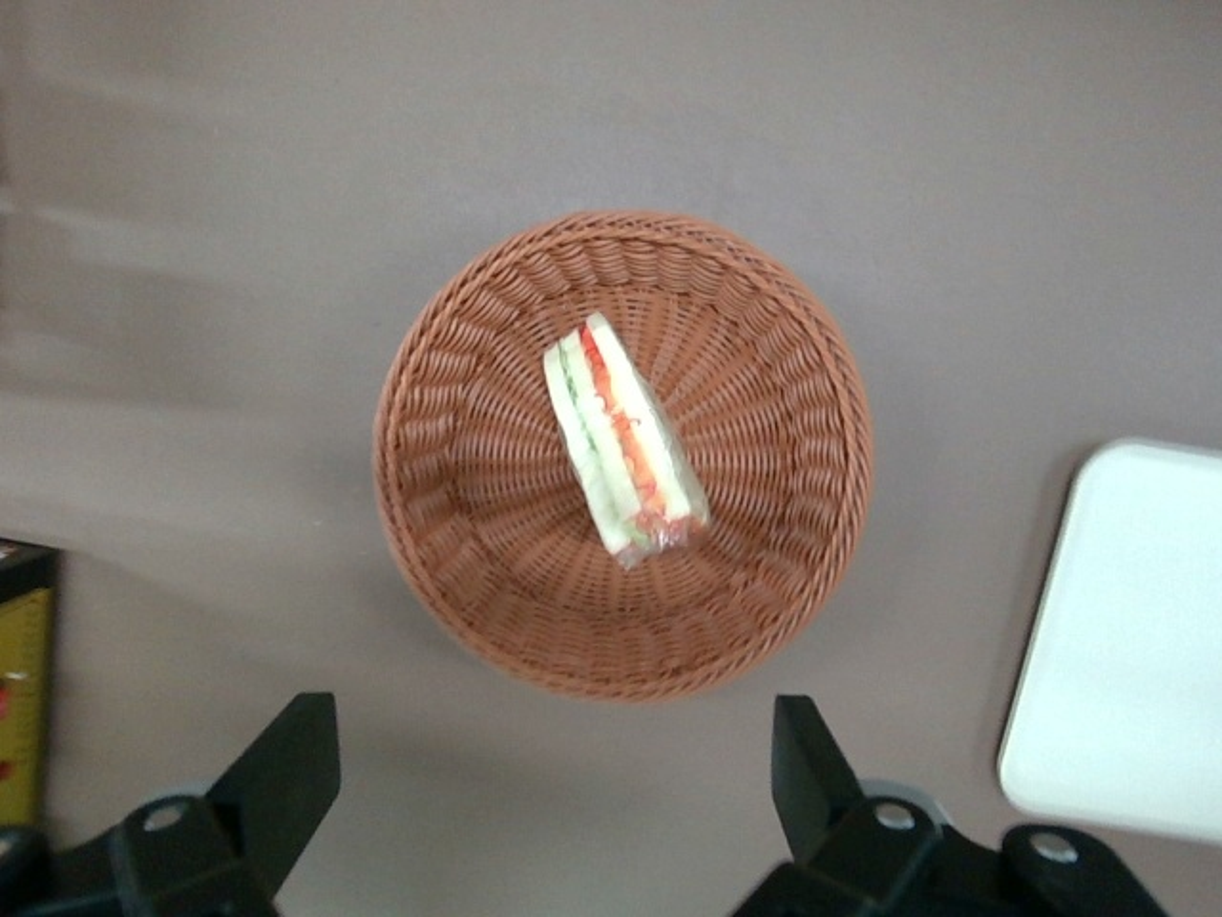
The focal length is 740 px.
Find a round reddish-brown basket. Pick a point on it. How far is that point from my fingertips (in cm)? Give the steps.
Where the fingertips would meet: at (561, 705), depth ≈ 16.3 cm
Round reddish-brown basket: at (459, 574), depth ≈ 46.6 cm
Ahead = object depth − fingertip depth = 46.6 − 16.3 = 30.3 cm
Right of the fingertips ≈ -8.7 cm
Down from the fingertips ≈ 1.4 cm
Straight-line distance = √(ahead² + right² + down²) = √(30.3² + (-8.7)² + 1.4²) = 31.6 cm
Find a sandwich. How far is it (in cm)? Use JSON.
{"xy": [623, 438], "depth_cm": 38.2}
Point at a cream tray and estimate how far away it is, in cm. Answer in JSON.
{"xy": [1127, 631], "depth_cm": 50.3}
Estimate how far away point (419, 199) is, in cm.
46.2
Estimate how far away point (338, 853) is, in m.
0.536
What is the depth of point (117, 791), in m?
0.529
